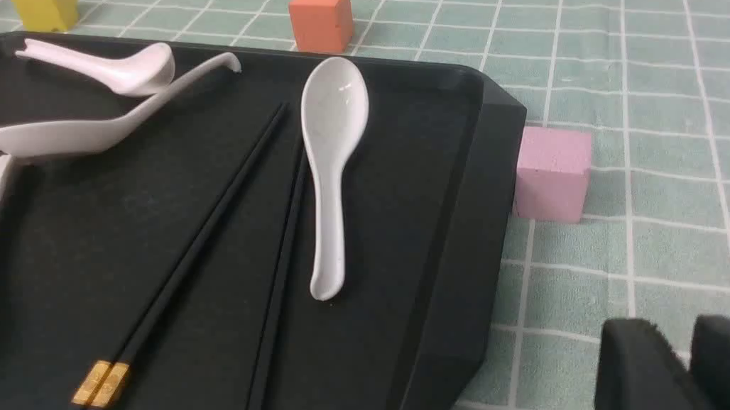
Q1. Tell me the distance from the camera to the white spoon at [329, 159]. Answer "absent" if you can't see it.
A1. 35.0 cm

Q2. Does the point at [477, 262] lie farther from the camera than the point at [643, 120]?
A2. No

